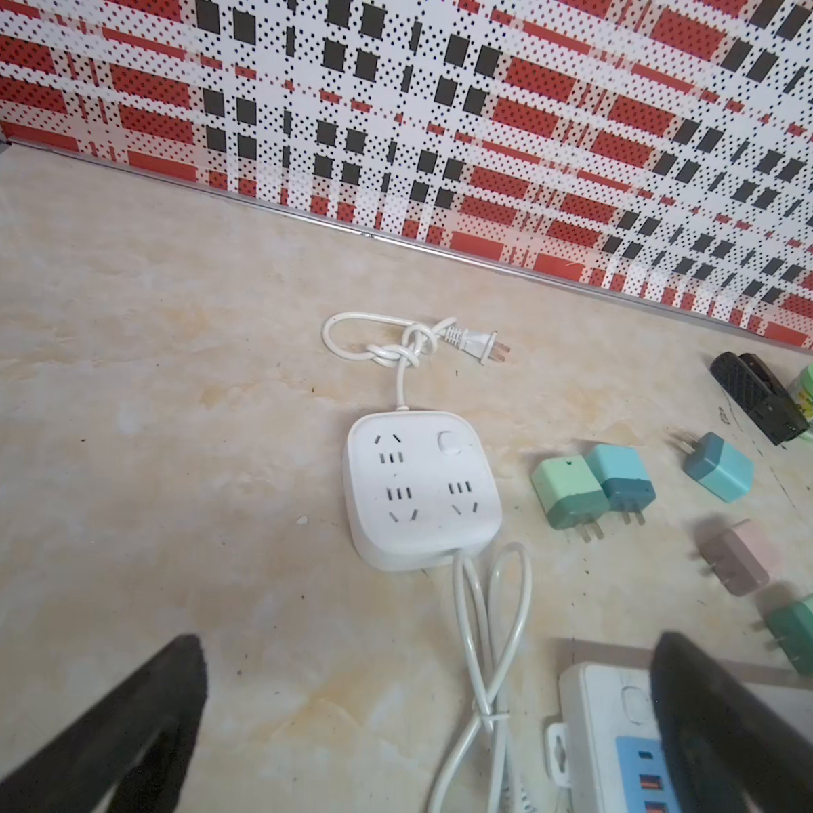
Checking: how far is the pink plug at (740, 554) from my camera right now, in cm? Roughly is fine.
Looks like 34 cm.
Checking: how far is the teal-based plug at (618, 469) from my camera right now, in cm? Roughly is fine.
Looks like 36 cm.
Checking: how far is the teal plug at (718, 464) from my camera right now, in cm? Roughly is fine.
Looks like 39 cm.
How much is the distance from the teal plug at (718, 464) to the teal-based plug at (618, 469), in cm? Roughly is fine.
11 cm or so.
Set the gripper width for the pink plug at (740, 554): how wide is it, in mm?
Maybe 49 mm.
